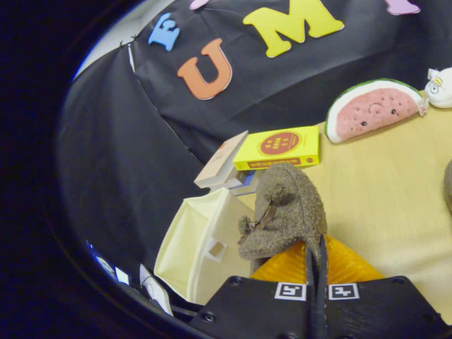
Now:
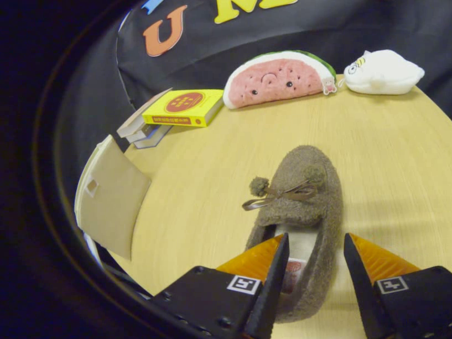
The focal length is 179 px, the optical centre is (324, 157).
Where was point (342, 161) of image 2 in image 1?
out of view
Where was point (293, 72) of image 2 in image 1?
[394, 99]
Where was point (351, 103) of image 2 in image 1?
[442, 118]
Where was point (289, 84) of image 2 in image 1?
[393, 111]
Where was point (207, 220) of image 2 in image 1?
[392, 242]
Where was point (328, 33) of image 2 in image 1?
[384, 56]
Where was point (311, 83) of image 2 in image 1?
[410, 107]
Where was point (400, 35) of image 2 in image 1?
[437, 44]
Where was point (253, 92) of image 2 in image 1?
[363, 123]
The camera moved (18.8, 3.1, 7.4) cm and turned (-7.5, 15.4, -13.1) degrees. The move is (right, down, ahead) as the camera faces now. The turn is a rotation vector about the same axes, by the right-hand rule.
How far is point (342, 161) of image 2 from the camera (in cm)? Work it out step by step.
In image 1: out of view, so can't triangulate
Depth: about 28.5 cm
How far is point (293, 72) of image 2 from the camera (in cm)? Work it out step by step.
In image 1: (394, 99)
Lens distortion: too large to triangulate
Depth: about 37.6 cm
